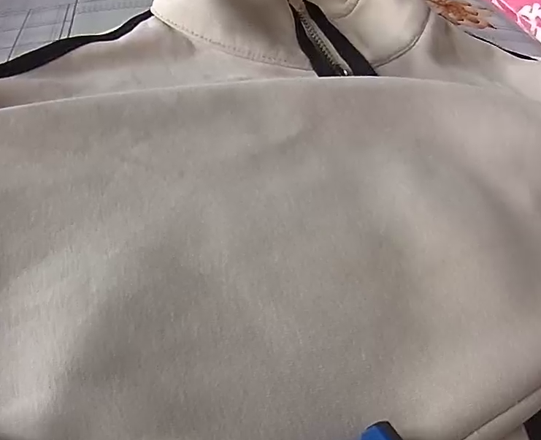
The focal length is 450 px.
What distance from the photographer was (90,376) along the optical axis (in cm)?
10.9

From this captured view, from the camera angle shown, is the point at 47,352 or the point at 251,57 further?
the point at 251,57

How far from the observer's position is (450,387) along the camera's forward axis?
5.12 inches

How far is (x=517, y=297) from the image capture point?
6.27 inches

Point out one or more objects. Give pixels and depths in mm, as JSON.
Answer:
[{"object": "cream fleece zip-up jacket", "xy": [169, 253], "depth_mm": 142}]

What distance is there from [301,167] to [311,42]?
103mm

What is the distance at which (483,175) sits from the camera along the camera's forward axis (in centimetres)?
20.8

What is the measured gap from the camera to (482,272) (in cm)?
16.4

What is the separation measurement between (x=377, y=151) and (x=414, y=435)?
12.4cm

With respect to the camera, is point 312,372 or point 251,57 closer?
point 312,372

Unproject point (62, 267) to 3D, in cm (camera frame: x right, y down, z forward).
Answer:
(-6.5, 1.4, 12.9)

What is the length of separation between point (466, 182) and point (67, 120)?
0.178 meters

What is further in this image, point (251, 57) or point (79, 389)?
point (251, 57)

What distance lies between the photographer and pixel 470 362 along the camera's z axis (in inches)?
5.40

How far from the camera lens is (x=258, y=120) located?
0.646 ft

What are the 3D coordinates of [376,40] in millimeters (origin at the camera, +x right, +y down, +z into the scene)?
(75, -120, 278)

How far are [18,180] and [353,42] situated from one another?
22.1cm

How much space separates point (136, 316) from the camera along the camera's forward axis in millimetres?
124
